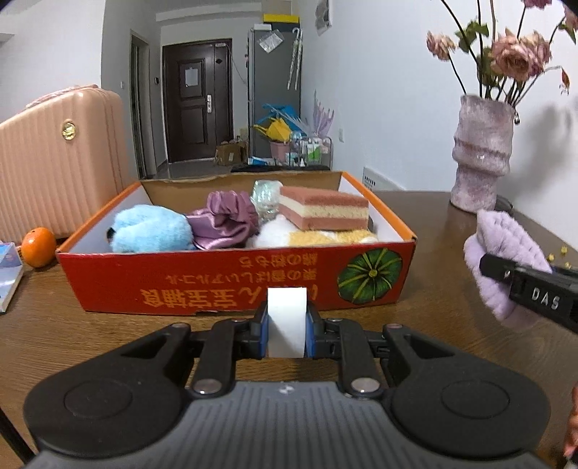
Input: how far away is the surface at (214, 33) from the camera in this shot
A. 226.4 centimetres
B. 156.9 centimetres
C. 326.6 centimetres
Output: C
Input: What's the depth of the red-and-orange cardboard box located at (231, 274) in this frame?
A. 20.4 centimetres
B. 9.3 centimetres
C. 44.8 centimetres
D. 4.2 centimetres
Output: A
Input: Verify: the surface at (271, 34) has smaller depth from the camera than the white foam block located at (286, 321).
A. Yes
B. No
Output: B
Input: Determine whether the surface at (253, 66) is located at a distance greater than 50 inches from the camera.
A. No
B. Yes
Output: B
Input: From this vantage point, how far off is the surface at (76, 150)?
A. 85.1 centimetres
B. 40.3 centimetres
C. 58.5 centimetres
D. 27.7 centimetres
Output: D
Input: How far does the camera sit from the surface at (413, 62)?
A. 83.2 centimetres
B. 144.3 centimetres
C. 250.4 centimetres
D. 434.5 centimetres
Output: A
